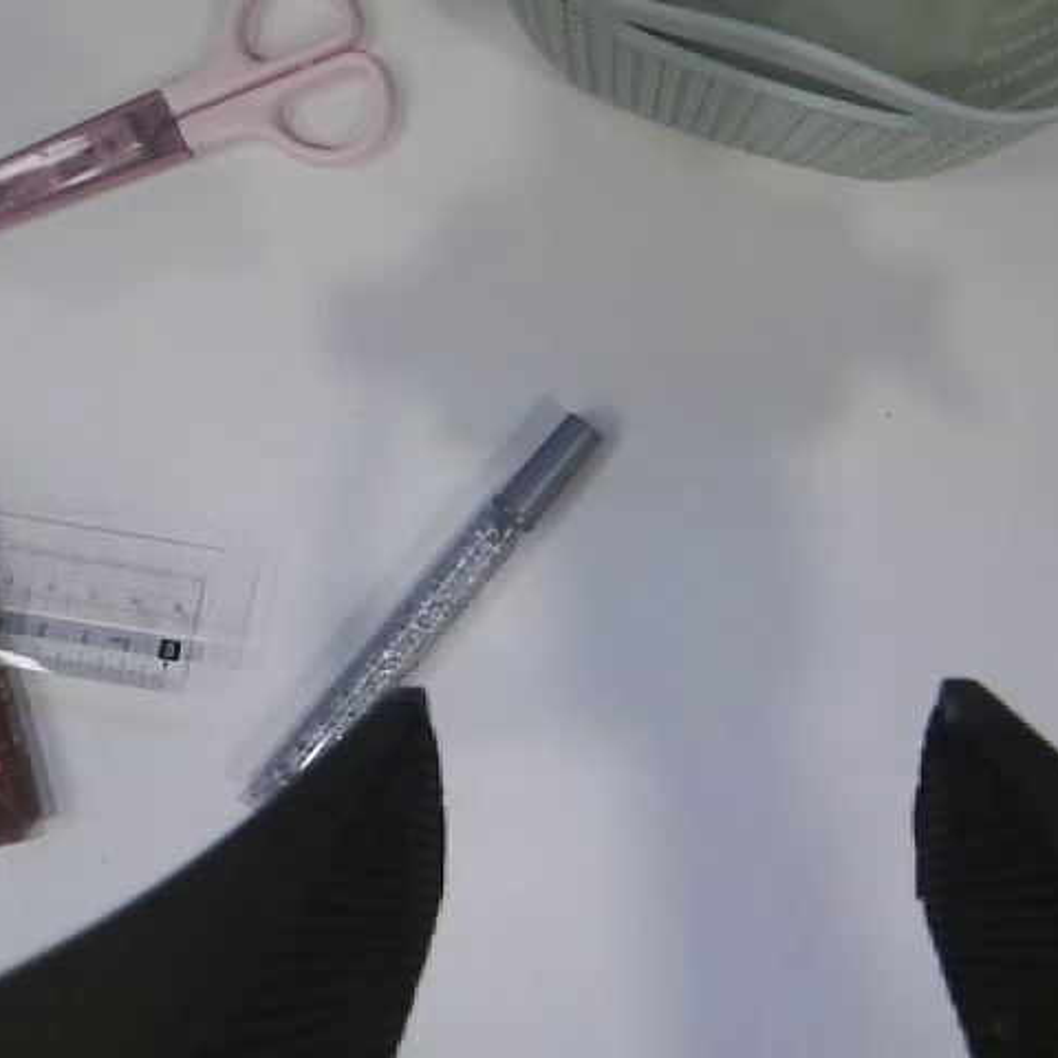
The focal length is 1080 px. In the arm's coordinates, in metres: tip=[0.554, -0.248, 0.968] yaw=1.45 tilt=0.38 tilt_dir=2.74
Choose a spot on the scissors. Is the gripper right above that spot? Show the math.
Scissors: pixel (239, 98)
Going straight down, the gripper lands at: (593, 541)
Error right in the picture: about -0.090 m
Error up in the picture: about 0.116 m
Picture right, in the arm's axes = (cos(yaw), sin(yaw)) = (cos(1.45), sin(1.45)) = (0.121, 0.993)
Picture up, in the arm's axes = (-sin(yaw), cos(yaw)) = (-0.993, 0.121)
Move = error right * picture right + error up * picture up = -0.090 * (0.121, 0.993) + 0.116 * (-0.993, 0.121) = (-0.126, -0.075) m
Target = tip + move = (0.554, -0.248) + (-0.126, -0.075) = (0.428, -0.323) m
Distance to move = sqrt((-0.126)^2 + (-0.075)^2) = 0.147 m
Lined up (within 0.02 m)? 0.147 >= 0.02, so no
